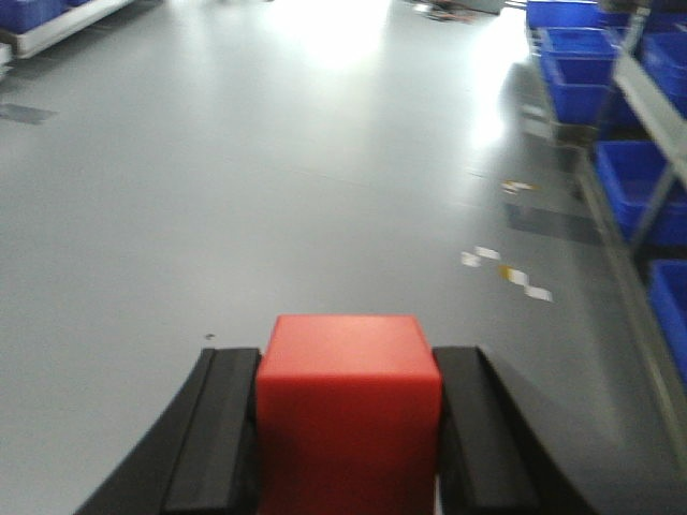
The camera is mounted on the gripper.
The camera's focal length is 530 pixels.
<question>Does the red cube at pixel 350,418 lie beyond 0.08 meters of the camera? Reply YES or NO.</question>
<answer>YES</answer>
<question>Does the surface at 338,119 lie beyond 3 meters of the camera? Reply YES or NO.</question>
<answer>NO</answer>
<question>Does the surface at 57,426 lie beyond 2 meters of the camera? Reply YES or NO.</question>
<answer>NO</answer>
<question>Does the surface at 433,266 lie beyond 3 meters of the camera? Reply YES or NO.</question>
<answer>NO</answer>
